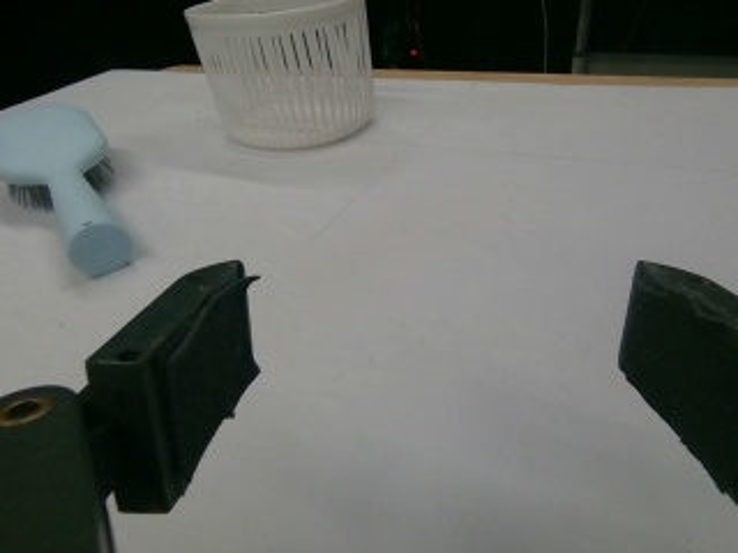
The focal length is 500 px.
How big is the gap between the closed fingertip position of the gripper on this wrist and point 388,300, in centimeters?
11.1

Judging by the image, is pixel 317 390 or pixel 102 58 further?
pixel 102 58

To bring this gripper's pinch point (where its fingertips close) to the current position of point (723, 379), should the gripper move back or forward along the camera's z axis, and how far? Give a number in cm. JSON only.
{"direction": "back", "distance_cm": 4.1}

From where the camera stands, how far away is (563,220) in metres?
0.26

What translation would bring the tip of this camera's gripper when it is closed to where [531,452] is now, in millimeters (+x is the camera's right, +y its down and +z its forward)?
(36, 49, 42)

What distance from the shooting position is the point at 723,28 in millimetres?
1250

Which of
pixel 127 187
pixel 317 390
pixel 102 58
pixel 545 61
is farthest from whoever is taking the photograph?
pixel 545 61

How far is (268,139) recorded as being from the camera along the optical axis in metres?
0.38

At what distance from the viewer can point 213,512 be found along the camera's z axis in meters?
0.15

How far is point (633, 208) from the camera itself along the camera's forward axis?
25.6cm

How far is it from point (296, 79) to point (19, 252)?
7.87 inches

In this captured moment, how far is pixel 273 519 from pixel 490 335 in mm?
102

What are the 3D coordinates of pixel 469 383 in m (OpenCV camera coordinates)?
(0.036, 0.039, 0.179)

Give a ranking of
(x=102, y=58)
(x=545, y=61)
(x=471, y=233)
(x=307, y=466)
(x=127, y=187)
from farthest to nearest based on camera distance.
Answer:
(x=545, y=61) → (x=102, y=58) → (x=127, y=187) → (x=471, y=233) → (x=307, y=466)

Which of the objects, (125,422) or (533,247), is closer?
(125,422)

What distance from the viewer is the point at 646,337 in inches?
3.45

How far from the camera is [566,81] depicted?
475 mm

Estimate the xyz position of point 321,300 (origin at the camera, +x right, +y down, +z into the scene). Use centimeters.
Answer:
(-2.1, 1.1, 22.8)

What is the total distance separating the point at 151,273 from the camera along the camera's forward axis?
0.27 metres

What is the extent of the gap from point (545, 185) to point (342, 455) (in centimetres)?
20.1

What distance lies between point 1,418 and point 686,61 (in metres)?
1.69

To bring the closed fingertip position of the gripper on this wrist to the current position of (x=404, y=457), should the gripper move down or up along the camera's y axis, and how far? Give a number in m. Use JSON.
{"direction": "down", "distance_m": 0.051}

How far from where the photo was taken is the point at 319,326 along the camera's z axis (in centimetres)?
21.5

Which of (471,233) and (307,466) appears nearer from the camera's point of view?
(307,466)

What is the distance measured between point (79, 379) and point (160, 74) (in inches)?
20.69

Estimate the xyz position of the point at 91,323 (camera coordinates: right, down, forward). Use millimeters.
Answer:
(-128, 22, 238)

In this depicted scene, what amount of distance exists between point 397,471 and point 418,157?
0.767 feet
